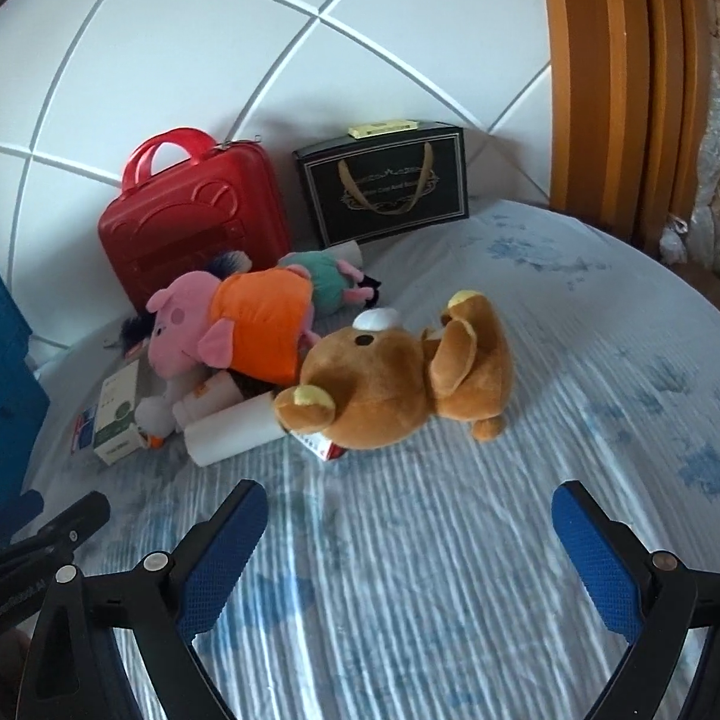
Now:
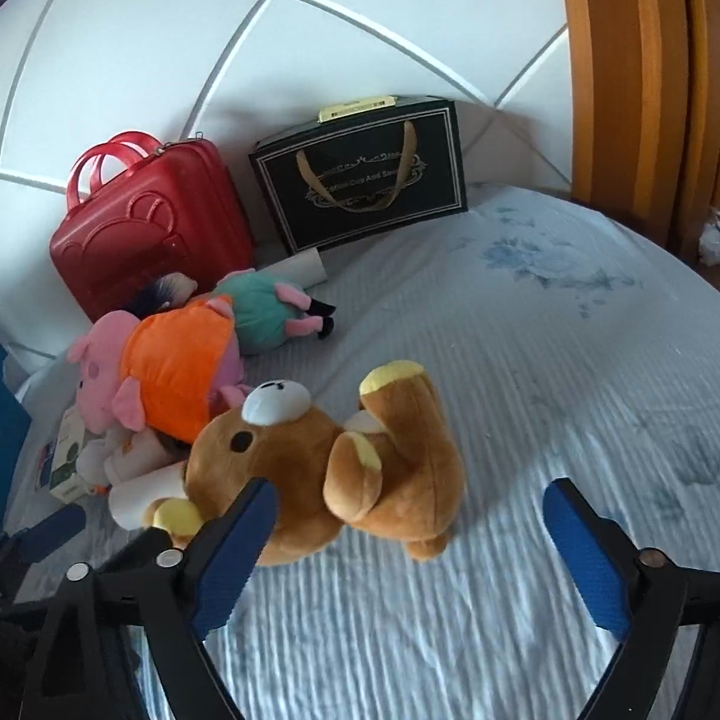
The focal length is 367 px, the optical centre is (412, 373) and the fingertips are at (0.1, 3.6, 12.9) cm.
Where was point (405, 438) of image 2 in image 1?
[482, 333]
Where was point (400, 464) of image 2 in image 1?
[480, 349]
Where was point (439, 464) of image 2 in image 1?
[504, 350]
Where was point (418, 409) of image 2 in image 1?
[491, 312]
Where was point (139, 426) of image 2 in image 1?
[226, 363]
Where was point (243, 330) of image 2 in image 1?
[315, 292]
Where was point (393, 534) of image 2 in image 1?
[468, 413]
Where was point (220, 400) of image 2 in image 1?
[302, 340]
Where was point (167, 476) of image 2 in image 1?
[254, 404]
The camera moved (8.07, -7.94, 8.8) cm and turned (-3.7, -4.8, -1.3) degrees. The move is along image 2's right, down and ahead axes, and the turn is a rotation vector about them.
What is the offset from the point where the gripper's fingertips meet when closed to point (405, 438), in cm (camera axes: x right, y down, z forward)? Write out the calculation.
In image 1: (482, 333)
Lens distortion: small
Without the rotation = (482, 333) rotated by (3.7, 4.8, 1.3) degrees = (516, 310)
Disparity in y = 310 − 438 = -128 px
Pixels from centre = 310 − 373 = -63 px
Depth = (focal length × move down − pixels from centre × move ahead) ÷ disparity = (367 × (-7.94) − (-63) × 8.8) ÷ (-128) = (-2913.98 − (-554.4)) ÷ (-128) = -2359.58 ÷ (-128) = 18.4 cm
Right of the camera = (x − centre x) × depth ÷ focal length = (405 − 412) × 18.4 ÷ 367 = -0.4 cm
Down from the camera = (y − centre y) × depth ÷ focal length = (438 − 373) × 18.4 ÷ 367 = 3.3 cm
From the fingertips = (right, down, depth) − fingertips = (-0.4, 3.3, 18.4) − (0.1, 3.6, 12.9) = (-0.5, -0.3, 5.5) cm
Between the fingers? no
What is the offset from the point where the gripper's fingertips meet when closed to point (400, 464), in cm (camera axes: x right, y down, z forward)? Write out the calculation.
In image 1: (480, 349)
Lens distortion: small
Without the rotation = (480, 349) rotated by (3.7, 4.8, 1.3) degrees = (514, 326)
Disparity in y = 326 − 464 = -138 px
Pixels from centre = 326 − 373 = -47 px
Depth = (focal length × move down − pixels from centre × move ahead) ÷ disparity = (367 × (-7.94) − (-47) × 8.8) ÷ (-138) = (-2913.98 − (-413.6)) ÷ (-138) = -2500.38 ÷ (-138) = 18.1 cm
Right of the camera = (x − centre x) × depth ÷ focal length = (400 − 412) × 18.1 ÷ 367 = -0.6 cm
Down from the camera = (y − centre y) × depth ÷ focal length = (464 − 373) × 18.1 ÷ 367 = 4.5 cm
From the fingertips = (right, down, depth) − fingertips = (-0.6, 4.5, 18.1) − (0.1, 3.6, 12.9) = (-0.7, 0.9, 5.2) cm
Between the fingers? no
